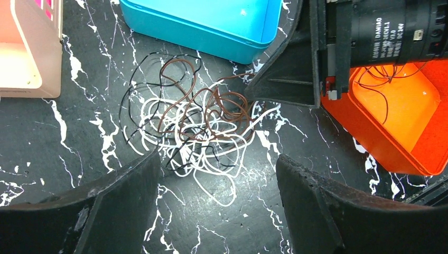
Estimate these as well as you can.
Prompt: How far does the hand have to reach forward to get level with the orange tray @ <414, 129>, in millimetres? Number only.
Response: 158

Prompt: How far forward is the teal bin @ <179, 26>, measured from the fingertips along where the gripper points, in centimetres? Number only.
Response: 16.9

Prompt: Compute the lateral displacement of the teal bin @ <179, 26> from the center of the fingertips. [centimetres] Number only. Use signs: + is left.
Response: 4.2

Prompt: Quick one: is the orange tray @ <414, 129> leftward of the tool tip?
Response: no

